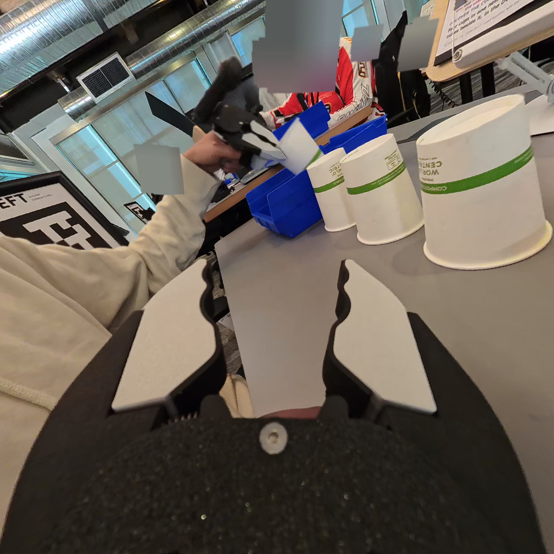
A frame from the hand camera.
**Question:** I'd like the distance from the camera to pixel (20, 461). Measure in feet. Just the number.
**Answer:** 0.6

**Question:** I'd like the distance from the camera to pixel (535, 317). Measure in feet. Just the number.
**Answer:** 0.5

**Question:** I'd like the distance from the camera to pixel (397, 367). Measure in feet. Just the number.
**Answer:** 0.2

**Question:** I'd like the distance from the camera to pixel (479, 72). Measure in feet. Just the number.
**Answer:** 9.3

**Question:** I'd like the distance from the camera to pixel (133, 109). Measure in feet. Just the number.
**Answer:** 13.8

